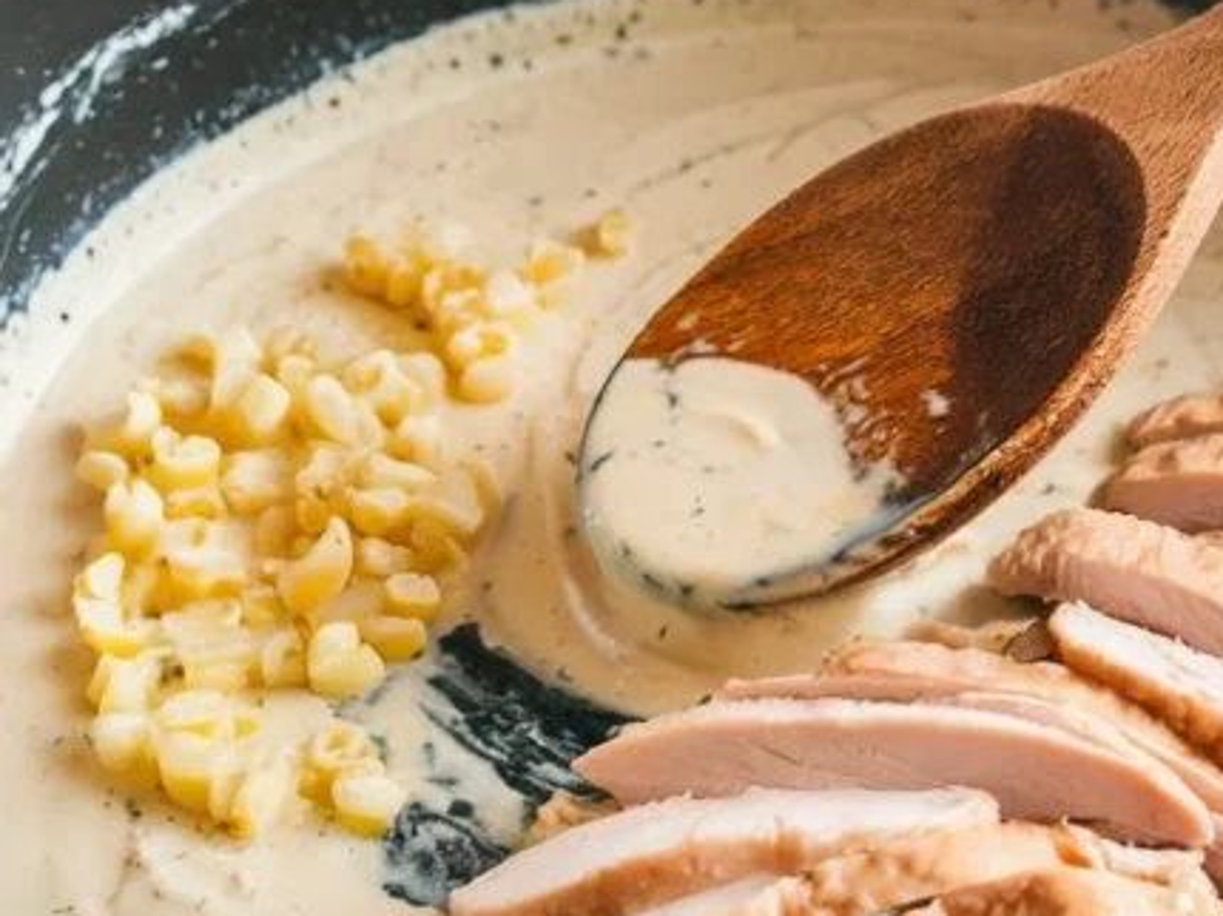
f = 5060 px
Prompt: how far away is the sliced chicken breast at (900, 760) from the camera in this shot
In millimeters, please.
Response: Somewhere near 784 millimeters.

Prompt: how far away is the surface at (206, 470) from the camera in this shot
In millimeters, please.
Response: Somewhere near 869 millimeters.

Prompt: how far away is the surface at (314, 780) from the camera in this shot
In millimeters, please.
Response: Somewhere near 826 millimeters.

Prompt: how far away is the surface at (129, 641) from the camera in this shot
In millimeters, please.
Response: Somewhere near 846 millimeters.

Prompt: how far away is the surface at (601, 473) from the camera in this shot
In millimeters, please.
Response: Somewhere near 868 millimeters.

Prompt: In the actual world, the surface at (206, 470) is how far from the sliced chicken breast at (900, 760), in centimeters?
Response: About 15.0 centimeters, straight-line.

